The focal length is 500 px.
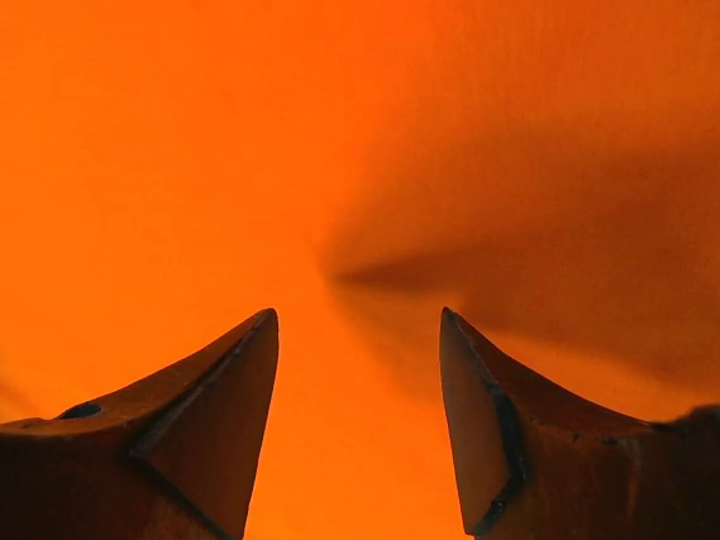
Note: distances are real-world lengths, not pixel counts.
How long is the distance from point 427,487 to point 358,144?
0.137 metres

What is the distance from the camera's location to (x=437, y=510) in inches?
7.91

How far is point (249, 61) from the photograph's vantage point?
14.3 cm

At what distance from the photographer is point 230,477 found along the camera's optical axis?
0.104m

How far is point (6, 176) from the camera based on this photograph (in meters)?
0.209

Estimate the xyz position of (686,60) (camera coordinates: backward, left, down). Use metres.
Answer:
(-0.103, -0.070, -0.045)

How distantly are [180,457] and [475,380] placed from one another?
0.054 metres

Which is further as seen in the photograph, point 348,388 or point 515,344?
point 348,388

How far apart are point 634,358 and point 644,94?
2.86 inches

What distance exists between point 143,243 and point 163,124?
51 mm

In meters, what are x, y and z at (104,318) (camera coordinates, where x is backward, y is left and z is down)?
(-0.227, 0.115, 0.022)

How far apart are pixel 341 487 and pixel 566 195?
15.9 centimetres

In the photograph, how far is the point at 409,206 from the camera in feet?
0.474

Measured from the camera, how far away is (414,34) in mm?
123

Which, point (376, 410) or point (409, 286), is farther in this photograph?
point (376, 410)

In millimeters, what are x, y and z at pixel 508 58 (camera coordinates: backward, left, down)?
(-117, -36, -51)

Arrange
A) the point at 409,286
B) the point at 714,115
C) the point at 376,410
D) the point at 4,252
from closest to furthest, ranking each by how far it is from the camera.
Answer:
the point at 714,115
the point at 409,286
the point at 376,410
the point at 4,252

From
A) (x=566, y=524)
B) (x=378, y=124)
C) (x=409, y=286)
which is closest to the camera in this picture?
(x=566, y=524)

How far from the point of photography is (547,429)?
0.062 meters

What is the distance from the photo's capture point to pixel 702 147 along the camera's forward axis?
10.9 centimetres

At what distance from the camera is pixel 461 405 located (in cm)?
11.0

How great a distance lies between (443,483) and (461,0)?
16.6 centimetres

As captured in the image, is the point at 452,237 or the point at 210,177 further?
the point at 210,177
